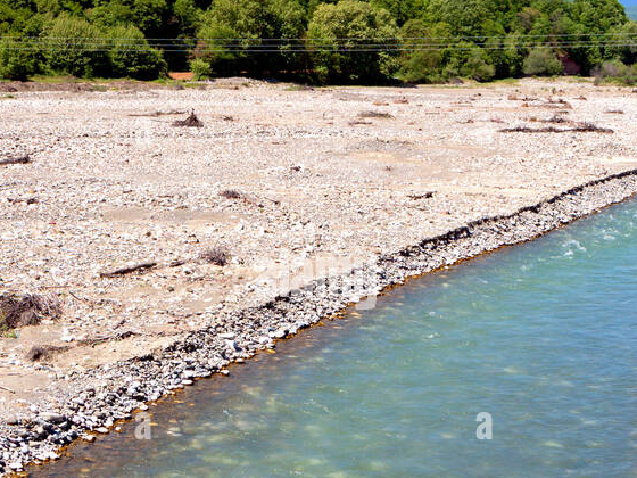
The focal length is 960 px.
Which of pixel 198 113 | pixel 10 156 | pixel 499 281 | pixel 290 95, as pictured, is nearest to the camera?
pixel 499 281

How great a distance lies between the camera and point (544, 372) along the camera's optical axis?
1931 cm

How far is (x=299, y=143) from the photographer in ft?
154

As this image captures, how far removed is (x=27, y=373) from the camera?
17168mm

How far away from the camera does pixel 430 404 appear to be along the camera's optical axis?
17.5 metres

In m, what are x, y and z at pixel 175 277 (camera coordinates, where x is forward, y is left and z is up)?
(23.32, 3.48, -0.94)

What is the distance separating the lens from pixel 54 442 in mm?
15059

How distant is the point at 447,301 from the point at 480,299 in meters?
0.88

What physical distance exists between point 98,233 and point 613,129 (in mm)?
43648

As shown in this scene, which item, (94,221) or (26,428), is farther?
(94,221)

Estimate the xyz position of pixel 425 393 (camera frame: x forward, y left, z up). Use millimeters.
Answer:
(18025, -2048, -2939)

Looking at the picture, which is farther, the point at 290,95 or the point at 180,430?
the point at 290,95

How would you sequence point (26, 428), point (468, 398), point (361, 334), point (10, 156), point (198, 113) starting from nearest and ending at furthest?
point (26, 428) → point (468, 398) → point (361, 334) → point (10, 156) → point (198, 113)

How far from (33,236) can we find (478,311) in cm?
1232

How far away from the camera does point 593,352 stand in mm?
20629

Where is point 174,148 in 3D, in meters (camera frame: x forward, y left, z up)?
(44.50, 6.61, 4.10)

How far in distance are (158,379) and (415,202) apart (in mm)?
17873

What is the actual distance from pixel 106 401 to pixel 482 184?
2459cm

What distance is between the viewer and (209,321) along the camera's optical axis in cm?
2051

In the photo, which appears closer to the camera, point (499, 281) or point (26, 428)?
point (26, 428)

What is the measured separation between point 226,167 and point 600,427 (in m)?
24.9

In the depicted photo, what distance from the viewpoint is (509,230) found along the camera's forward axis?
1249 inches

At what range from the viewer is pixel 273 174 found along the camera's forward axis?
37729mm
